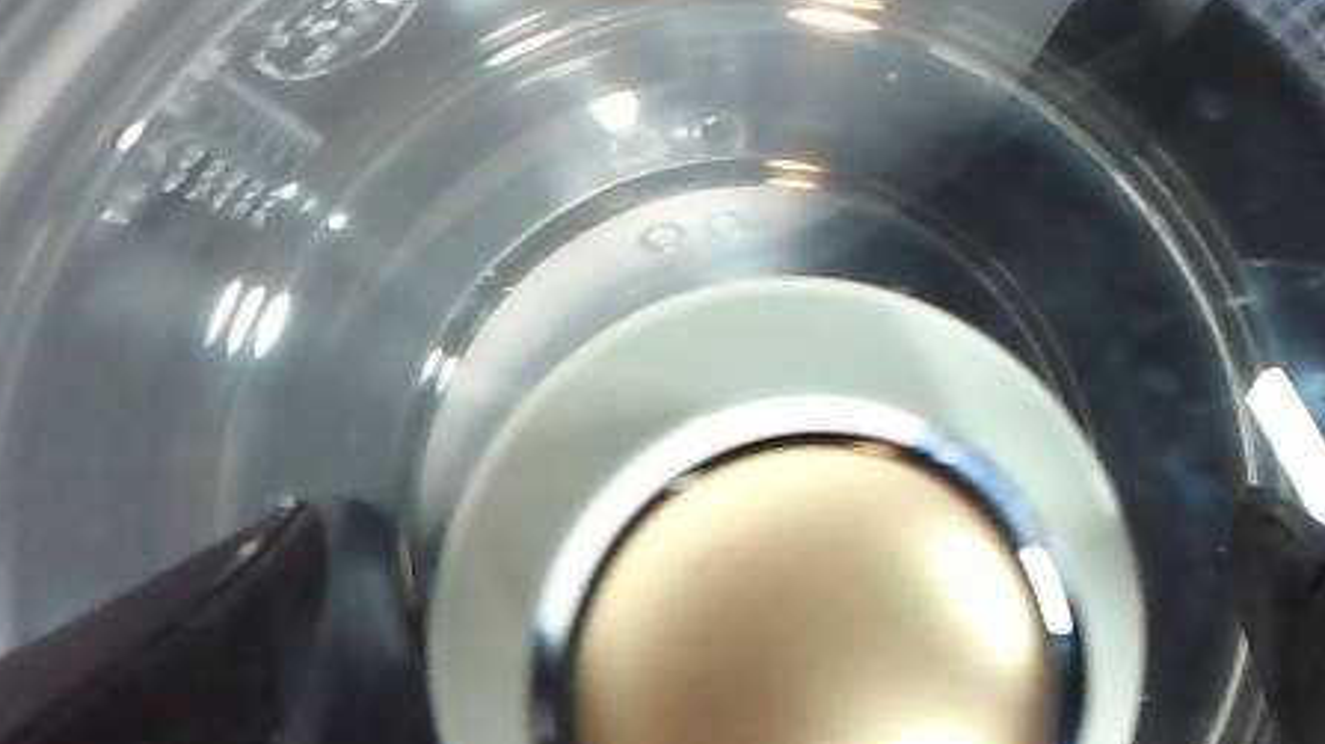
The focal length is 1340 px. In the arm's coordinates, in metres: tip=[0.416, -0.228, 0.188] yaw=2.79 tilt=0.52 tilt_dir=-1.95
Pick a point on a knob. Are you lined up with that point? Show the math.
Knob: at (804, 656)
Spot straight below the gripper: (780, 540)
Offset right in the image ≈ 0.002 m
Offset up in the image ≈ -0.008 m
Image right, in the arm's axes = (cos(yaw), sin(yaw)) = (cos(2.79), sin(2.79)) = (-0.939, 0.344)
Image up, in the arm's axes = (-sin(yaw), cos(yaw)) = (-0.344, -0.939)
Move = offset right * image right + offset up * image up = 0.002 * (-0.939, 0.344) + (-0.008) * (-0.344, -0.939) = (0.001, 0.008) m
Goal = tip + move = (0.416, -0.228) + (0.001, 0.008) = (0.417, -0.220) m
Length of the move = sqrt(0.001^2 + 0.008^2) = 0.008 m
Lined up (within 0.02 m)? 0.008 < 0.02, so yes
